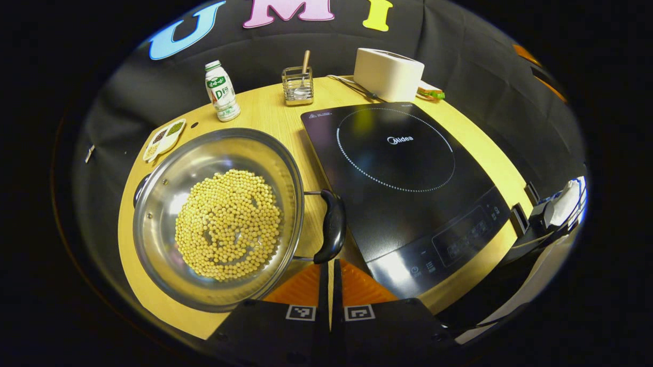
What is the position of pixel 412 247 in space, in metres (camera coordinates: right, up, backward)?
(0.089, -0.076, -0.150)

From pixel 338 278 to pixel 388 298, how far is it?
1.61 inches

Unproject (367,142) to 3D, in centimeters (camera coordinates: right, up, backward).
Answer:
(5.9, 6.6, -23.1)

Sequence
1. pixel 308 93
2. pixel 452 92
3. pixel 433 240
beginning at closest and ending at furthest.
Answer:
pixel 433 240, pixel 308 93, pixel 452 92

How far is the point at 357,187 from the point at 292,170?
7.6cm

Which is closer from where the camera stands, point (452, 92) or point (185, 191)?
point (185, 191)

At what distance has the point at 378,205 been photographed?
17.8 cm

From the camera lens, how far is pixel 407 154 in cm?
21.8

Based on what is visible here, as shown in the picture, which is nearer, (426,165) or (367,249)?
(367,249)

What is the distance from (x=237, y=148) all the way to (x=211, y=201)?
0.331ft

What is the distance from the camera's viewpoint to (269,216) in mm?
209

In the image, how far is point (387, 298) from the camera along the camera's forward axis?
0.237 ft

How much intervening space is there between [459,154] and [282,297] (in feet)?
1.039

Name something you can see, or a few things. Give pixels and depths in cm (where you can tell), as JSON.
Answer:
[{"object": "sandwich", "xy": [428, 90], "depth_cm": 38.8}, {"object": "steel pot", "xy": [163, 201]}, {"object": "white toaster", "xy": [388, 73], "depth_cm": 31.2}, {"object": "small bottle", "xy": [220, 91], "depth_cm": 28.7}, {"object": "black induction cooktop", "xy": [409, 174], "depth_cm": 19.9}, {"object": "wire holder", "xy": [297, 85]}]

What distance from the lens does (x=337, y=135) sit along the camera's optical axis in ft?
0.788

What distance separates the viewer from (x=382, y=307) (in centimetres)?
6.0

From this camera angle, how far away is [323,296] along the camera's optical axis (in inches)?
3.13

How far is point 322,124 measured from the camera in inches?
10.10
